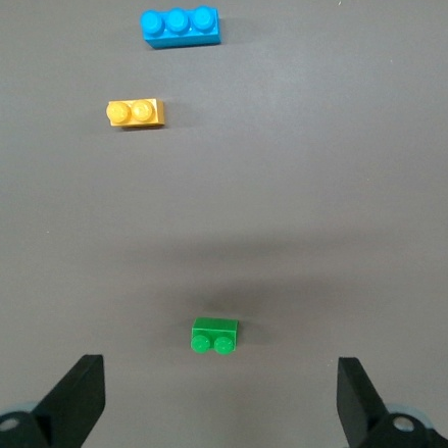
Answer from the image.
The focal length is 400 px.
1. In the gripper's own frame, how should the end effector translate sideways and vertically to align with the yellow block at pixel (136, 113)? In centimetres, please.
left 13.2 cm, then up 16.1 cm
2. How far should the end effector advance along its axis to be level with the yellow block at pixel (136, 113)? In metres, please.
0.349 m
